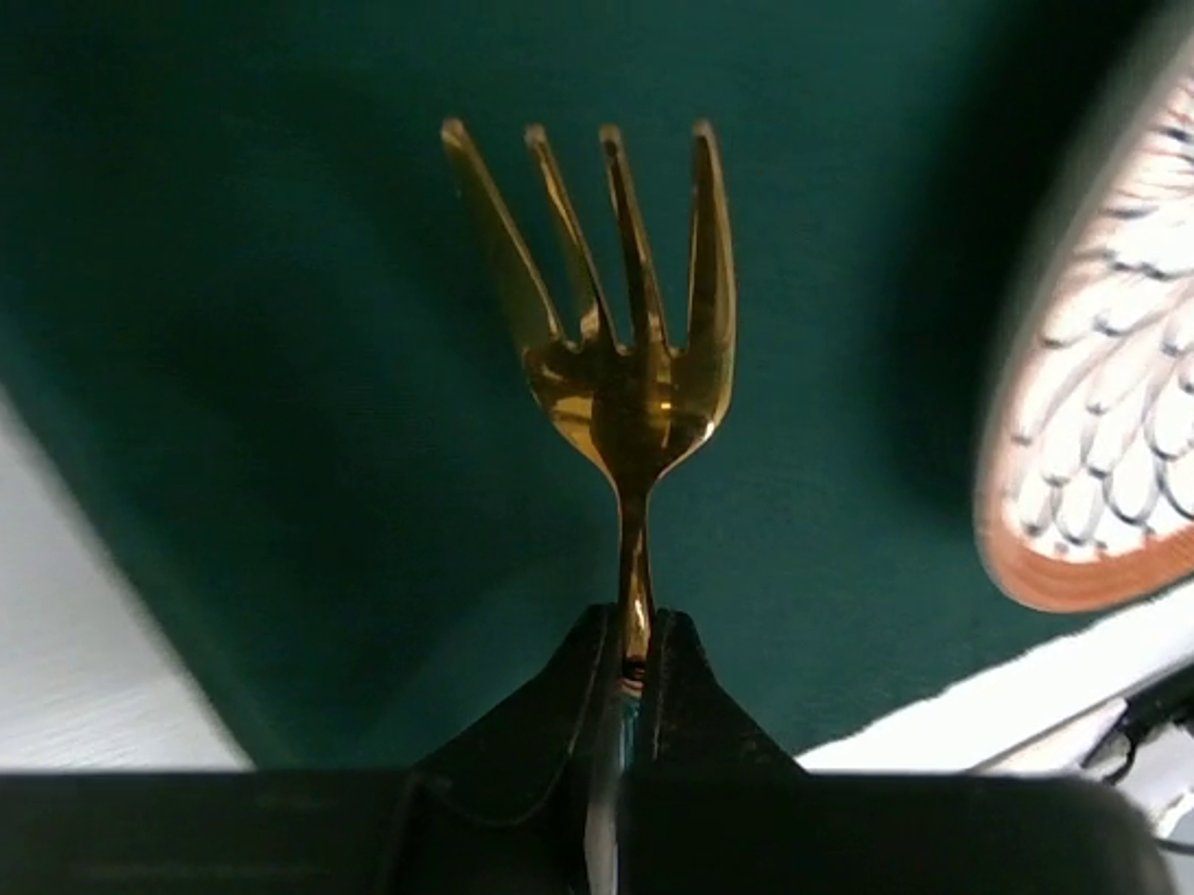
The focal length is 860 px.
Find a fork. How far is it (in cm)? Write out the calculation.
Location: (640, 402)
Endpoints: (538, 402), (735, 335)
Size in the image = sqrt((735 - 538)^2 + (402 - 335)^2) = 208 px
True size: about 2.9 cm
Distance from the camera = focal length * true size / size in the image = 860 * 2.9 / 208 = 12.0 cm
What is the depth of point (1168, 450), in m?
0.23
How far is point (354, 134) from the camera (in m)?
0.10
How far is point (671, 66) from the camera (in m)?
0.11
